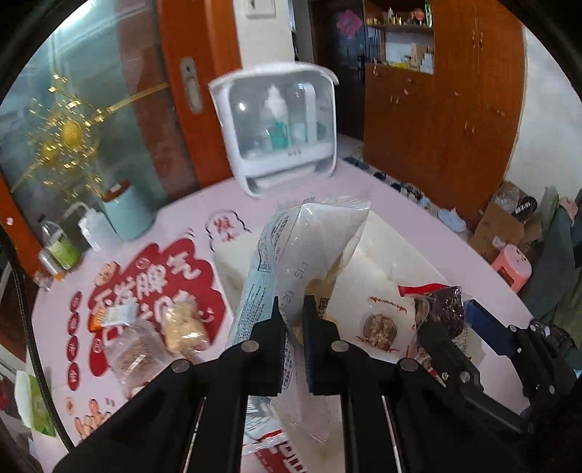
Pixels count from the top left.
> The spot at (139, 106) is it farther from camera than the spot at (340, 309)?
yes
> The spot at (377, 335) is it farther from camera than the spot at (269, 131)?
no
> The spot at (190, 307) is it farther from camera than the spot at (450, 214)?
no
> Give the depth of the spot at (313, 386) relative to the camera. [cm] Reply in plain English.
The spot at (313, 386) sits about 6.6 cm away.
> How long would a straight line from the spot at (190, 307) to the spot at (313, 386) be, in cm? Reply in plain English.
approx 29.1 cm
